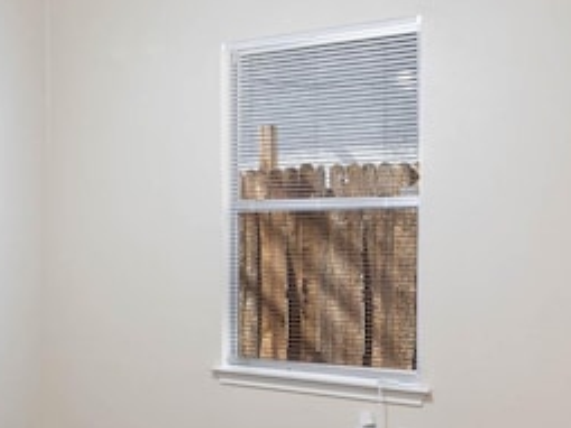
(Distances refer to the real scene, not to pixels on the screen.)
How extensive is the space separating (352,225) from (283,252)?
0.34m

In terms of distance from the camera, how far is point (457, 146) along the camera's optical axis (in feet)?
10.3

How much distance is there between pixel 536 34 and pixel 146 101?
5.52ft

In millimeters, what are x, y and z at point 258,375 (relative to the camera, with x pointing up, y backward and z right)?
(-718, -3418, -128)

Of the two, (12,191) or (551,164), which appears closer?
(551,164)

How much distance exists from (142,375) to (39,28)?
1847 mm

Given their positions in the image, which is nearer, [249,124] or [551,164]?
[551,164]

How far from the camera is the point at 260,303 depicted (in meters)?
3.54

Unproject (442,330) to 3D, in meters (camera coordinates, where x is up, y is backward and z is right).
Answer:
(-0.46, -3.14, 0.59)

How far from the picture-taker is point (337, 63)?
3396mm

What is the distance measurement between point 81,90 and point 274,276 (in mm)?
1363

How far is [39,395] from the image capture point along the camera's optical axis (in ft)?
12.5

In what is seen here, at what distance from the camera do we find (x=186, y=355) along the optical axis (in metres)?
3.56

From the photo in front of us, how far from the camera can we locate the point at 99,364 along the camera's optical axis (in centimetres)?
373

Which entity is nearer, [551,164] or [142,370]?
[551,164]

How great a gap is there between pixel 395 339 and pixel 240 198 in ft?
3.03

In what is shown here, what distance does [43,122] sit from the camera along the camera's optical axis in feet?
12.6

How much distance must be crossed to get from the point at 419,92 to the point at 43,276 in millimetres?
2040

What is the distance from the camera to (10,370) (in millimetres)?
3582

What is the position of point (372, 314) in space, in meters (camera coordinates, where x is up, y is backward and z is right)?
(-0.43, -3.32, 0.35)

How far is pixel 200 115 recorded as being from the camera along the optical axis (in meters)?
3.55
